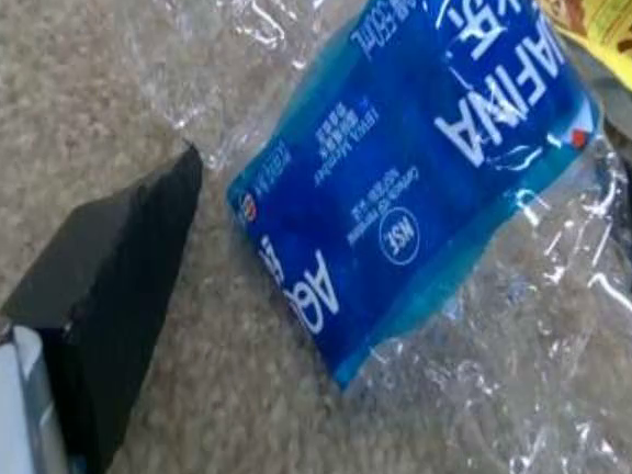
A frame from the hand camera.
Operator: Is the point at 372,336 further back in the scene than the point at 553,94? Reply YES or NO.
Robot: YES.
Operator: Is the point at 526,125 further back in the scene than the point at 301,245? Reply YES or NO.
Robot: NO.
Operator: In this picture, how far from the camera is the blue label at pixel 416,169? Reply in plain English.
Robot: 105 millimeters, roughly.
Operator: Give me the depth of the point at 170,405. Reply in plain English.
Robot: About 115 millimeters.
